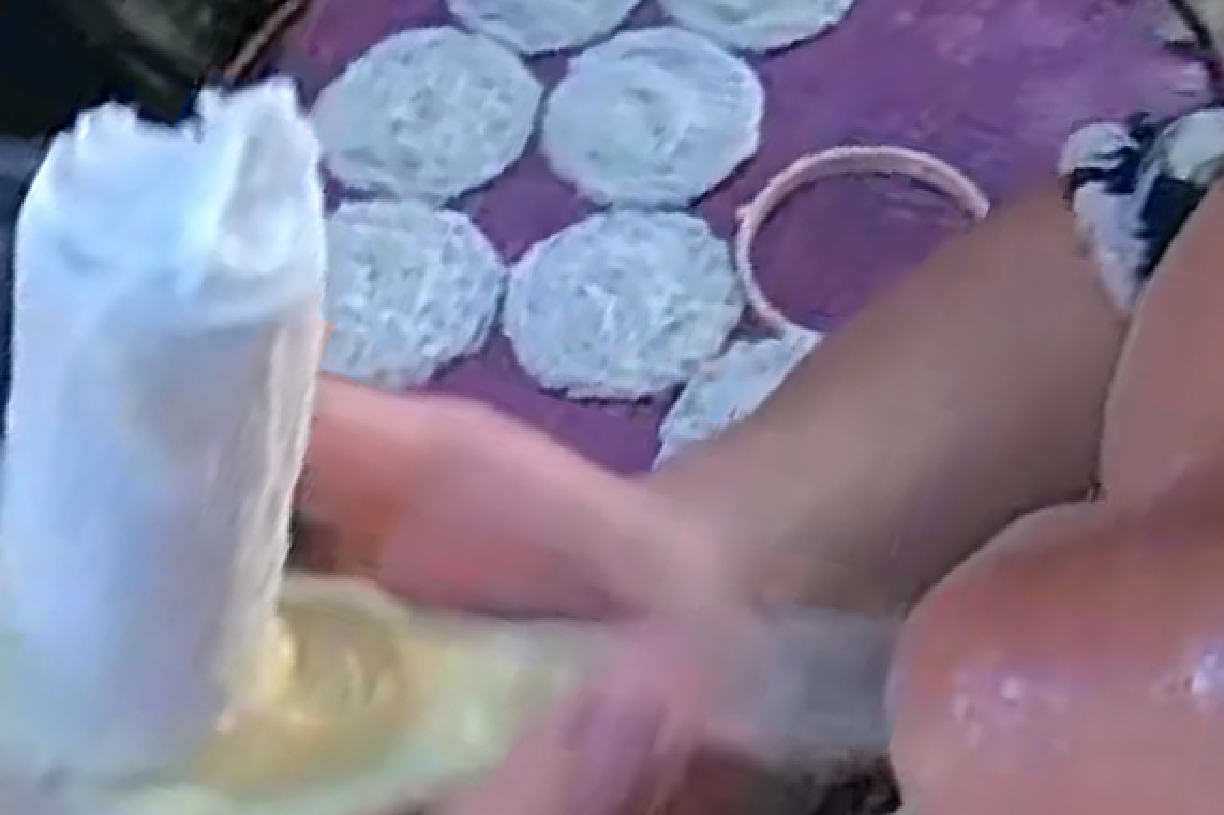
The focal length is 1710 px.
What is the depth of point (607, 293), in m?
0.59
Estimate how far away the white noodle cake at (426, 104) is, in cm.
64.0
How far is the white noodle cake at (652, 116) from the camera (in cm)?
63.9
